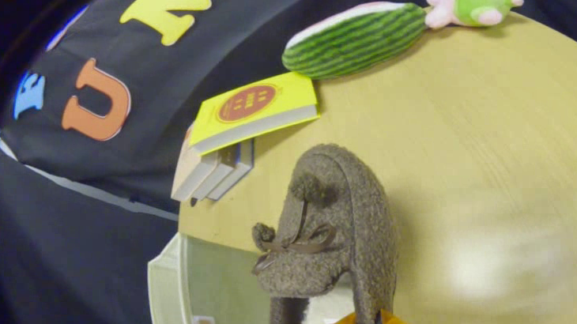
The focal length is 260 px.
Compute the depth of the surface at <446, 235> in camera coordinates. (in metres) Around 0.203 m.
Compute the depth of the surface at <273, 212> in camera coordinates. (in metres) Around 0.432 m.
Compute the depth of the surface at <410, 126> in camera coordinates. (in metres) Around 0.309 m.
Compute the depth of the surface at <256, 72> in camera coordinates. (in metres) Around 0.727 m.
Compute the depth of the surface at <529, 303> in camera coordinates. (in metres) Around 0.105 m.
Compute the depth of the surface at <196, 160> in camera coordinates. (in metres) Around 0.542 m.
